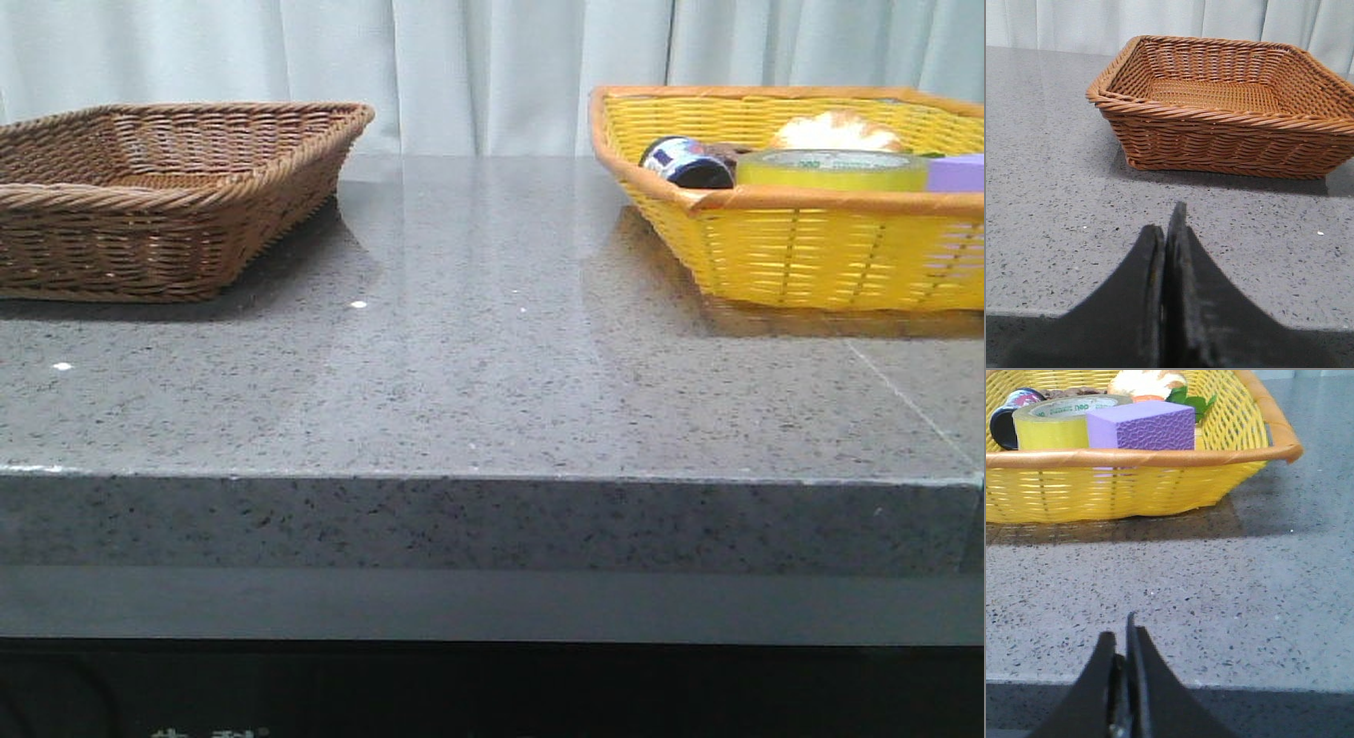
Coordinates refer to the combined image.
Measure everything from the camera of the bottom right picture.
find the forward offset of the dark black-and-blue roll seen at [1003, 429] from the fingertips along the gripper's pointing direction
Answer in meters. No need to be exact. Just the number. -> 0.32
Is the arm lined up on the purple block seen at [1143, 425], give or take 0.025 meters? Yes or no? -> no
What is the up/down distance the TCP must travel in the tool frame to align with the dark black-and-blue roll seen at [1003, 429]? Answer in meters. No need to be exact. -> 0.05 up
